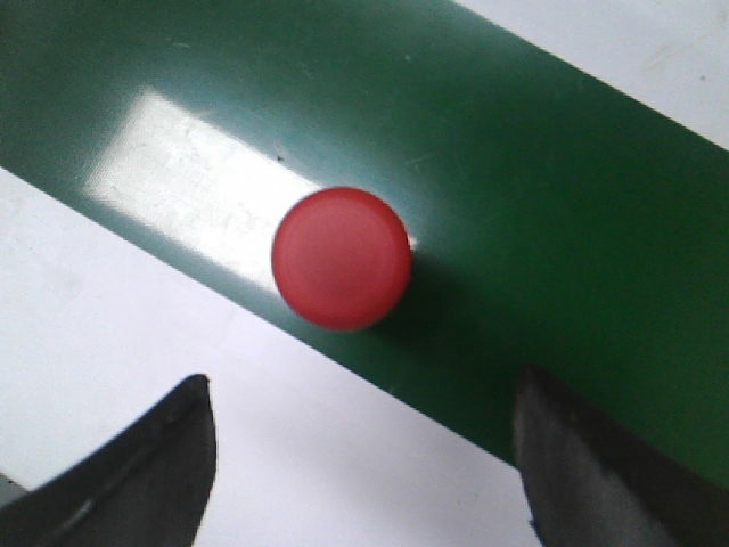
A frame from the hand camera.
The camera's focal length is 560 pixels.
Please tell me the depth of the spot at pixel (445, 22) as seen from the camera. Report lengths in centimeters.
roughly 22.2 centimeters
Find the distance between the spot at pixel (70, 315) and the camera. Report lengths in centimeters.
roughly 30.0 centimeters
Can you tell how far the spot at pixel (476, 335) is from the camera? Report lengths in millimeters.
roughly 220 millimeters
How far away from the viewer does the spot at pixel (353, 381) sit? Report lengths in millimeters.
roughly 291 millimeters
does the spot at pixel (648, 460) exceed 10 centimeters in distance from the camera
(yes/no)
no
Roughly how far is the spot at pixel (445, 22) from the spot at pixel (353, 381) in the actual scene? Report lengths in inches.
roughly 6.9 inches
